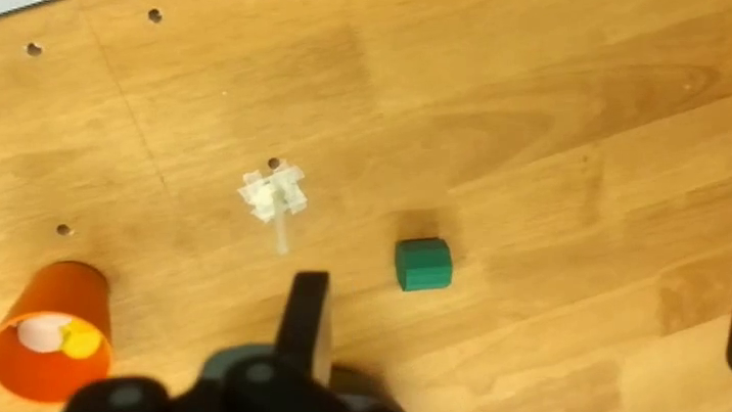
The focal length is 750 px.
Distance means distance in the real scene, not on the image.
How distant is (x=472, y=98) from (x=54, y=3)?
11.52 inches

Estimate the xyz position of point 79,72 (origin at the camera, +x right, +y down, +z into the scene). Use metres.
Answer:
(-0.190, -0.089, 0.504)

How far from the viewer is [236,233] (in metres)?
0.58

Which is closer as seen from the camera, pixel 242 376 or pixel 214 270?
pixel 242 376

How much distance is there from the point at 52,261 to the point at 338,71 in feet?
0.83

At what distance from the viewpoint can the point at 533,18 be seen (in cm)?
54.3

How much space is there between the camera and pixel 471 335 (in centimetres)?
66.3

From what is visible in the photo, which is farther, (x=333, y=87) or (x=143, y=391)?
(x=333, y=87)

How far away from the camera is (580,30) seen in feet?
1.81

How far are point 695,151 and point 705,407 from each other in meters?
0.30

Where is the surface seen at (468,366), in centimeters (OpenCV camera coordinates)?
(9.4, 14.6, 67.8)

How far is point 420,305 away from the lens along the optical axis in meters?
0.64

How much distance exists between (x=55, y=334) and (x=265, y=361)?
0.47m

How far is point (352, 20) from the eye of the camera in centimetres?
52.0

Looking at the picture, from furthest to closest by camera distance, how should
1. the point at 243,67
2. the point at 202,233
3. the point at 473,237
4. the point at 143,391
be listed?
1. the point at 473,237
2. the point at 202,233
3. the point at 243,67
4. the point at 143,391

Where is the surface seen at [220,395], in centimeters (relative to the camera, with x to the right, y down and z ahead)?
(-2.2, 2.9, 11.5)

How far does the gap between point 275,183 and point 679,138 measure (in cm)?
33.1

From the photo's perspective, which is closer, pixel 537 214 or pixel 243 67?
pixel 243 67

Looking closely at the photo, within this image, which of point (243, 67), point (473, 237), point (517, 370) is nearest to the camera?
point (243, 67)

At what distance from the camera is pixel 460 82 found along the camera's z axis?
555 mm

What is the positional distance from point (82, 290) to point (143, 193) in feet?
0.26

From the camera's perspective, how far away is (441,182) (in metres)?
0.59

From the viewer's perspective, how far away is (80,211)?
54.9 centimetres
